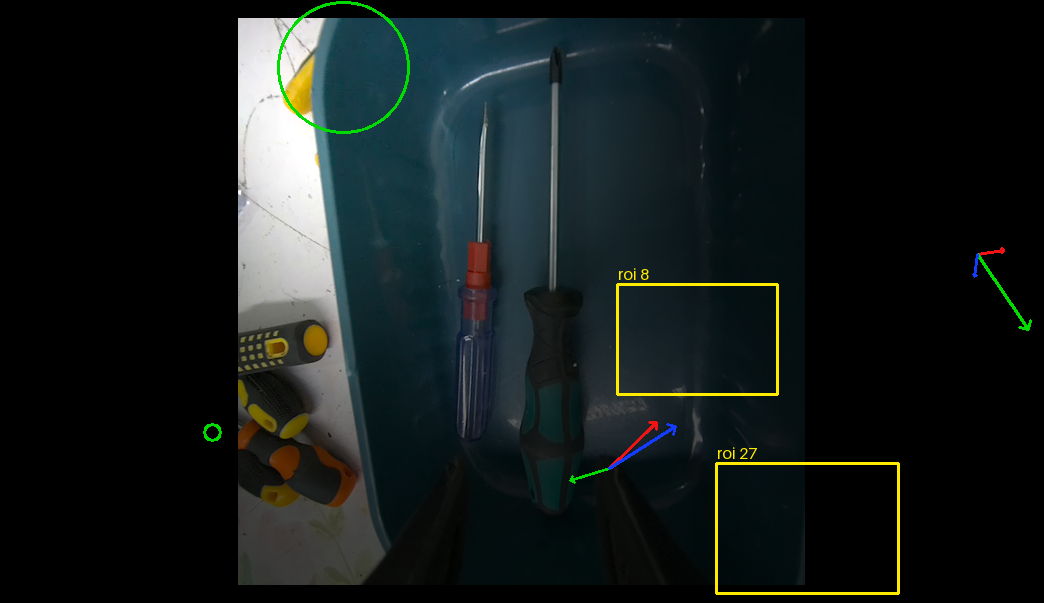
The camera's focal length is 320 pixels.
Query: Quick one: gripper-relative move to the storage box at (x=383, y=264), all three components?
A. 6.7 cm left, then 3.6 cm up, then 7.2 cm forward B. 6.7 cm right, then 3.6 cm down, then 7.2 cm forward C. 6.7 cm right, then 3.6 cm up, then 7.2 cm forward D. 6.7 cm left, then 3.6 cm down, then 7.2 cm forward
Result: A. 6.7 cm left, then 3.6 cm up, then 7.2 cm forward
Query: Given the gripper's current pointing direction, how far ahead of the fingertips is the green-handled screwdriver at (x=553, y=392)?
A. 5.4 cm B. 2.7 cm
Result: A. 5.4 cm
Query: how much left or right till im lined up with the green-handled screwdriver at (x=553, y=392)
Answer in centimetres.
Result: 1.1 cm right
